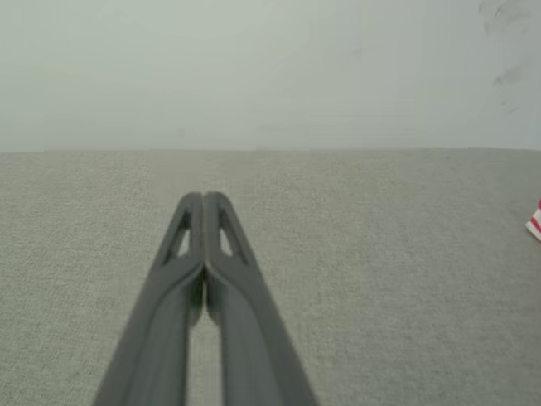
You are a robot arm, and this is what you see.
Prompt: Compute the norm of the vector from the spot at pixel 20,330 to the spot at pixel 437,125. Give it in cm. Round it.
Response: approx. 61 cm

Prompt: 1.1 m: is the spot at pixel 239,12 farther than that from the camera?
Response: nope

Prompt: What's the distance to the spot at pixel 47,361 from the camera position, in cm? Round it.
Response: approx. 21 cm

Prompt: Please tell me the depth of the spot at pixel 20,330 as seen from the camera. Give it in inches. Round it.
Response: approx. 9 in

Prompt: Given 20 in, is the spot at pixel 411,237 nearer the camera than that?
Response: yep

